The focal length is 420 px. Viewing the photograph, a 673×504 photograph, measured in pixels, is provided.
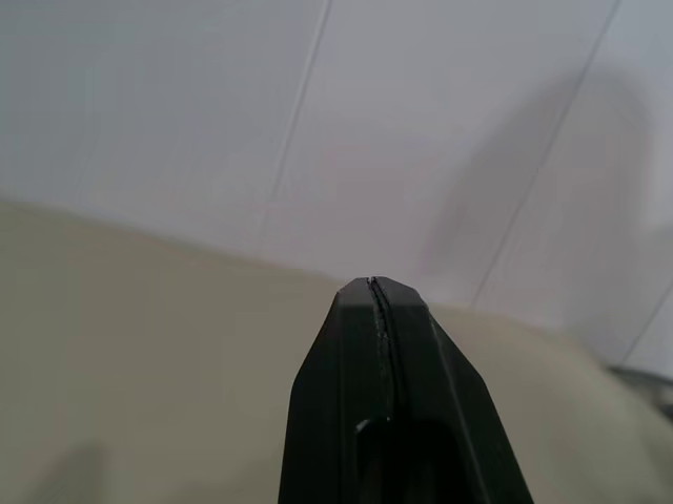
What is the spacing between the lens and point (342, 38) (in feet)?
1.651

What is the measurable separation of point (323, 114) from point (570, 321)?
56.0 cm

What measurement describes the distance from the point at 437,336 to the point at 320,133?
50.1 cm

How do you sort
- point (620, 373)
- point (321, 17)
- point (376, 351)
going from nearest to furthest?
1. point (376, 351)
2. point (321, 17)
3. point (620, 373)

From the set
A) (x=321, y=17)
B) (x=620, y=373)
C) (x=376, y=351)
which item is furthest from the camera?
(x=620, y=373)

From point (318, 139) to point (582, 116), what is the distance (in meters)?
0.377

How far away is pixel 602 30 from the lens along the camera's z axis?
1.792ft

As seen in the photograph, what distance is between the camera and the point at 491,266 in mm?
654

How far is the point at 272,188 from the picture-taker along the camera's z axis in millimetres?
556

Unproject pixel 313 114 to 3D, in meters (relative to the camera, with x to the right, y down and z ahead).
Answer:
(-0.030, -0.179, 0.531)

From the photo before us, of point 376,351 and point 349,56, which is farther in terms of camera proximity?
point 349,56

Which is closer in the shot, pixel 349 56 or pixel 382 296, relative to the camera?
pixel 382 296

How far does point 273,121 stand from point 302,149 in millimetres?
50

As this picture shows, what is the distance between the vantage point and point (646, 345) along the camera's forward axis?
77.3 centimetres

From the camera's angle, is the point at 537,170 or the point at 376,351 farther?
the point at 537,170

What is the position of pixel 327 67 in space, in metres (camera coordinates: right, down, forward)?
(-0.012, -0.232, 0.513)

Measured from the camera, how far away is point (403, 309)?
75mm

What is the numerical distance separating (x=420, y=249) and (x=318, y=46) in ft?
1.020

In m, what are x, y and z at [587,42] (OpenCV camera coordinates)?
(0.335, -0.284, 0.549)

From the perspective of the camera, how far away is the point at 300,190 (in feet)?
1.844

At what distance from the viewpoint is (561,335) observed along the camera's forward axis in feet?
2.418

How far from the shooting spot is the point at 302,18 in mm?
490

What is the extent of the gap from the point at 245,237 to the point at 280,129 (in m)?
0.154
